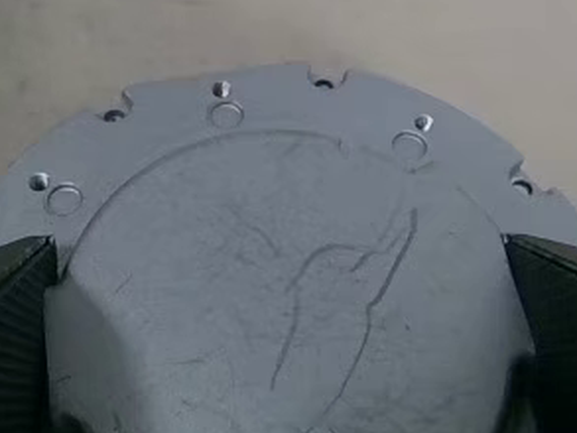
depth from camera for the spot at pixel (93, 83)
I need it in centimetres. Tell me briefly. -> The distance from the camera to the spot at pixel (93, 83) is 14.3 cm.
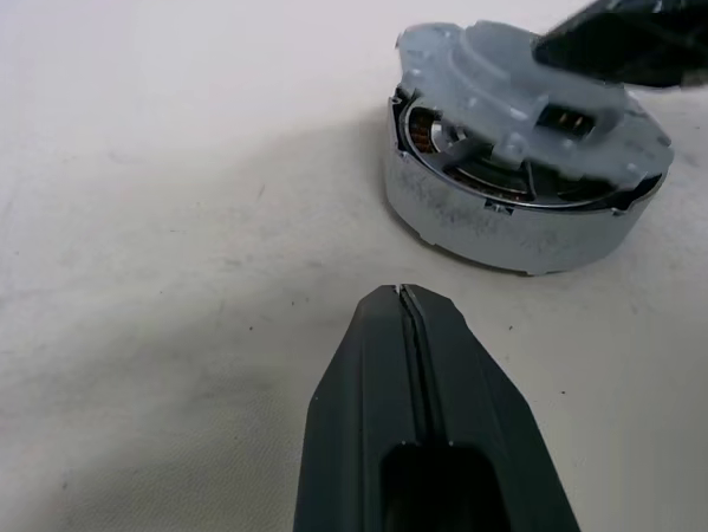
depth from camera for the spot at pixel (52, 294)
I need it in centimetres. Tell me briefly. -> The distance from the camera to the spot at pixel (52, 294) is 13.0 cm.
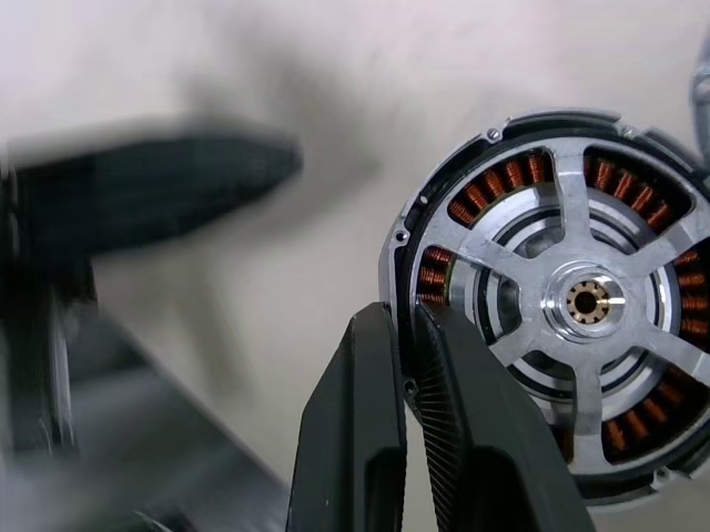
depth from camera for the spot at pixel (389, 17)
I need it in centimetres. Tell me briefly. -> The distance from the camera to the spot at pixel (389, 17) is 17.0 cm.
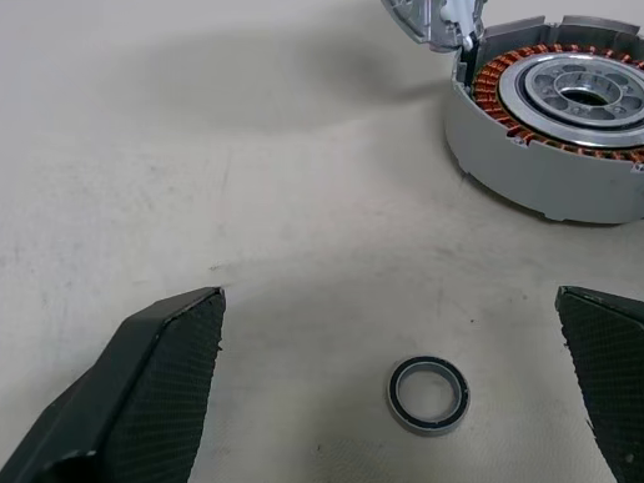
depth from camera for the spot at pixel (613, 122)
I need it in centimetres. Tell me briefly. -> The distance from the camera to the spot at pixel (613, 122) is 15.0 cm.
